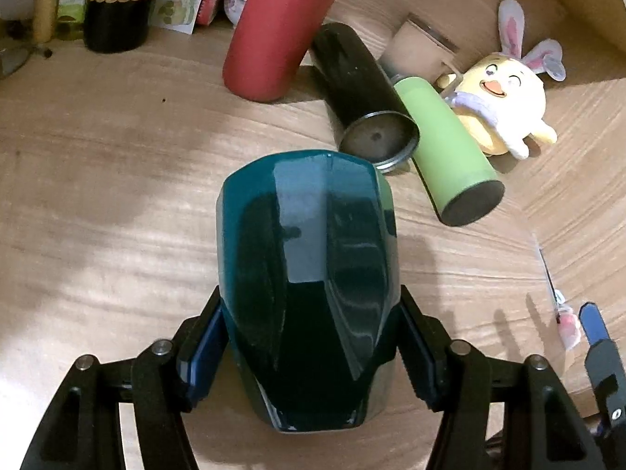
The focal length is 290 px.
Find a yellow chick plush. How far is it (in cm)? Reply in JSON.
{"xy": [497, 100], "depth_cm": 33.2}
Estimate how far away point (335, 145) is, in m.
0.233
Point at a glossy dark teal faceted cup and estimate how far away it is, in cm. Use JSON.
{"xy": [308, 239], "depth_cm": 8.4}
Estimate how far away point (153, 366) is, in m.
0.063
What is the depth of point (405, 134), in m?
0.206
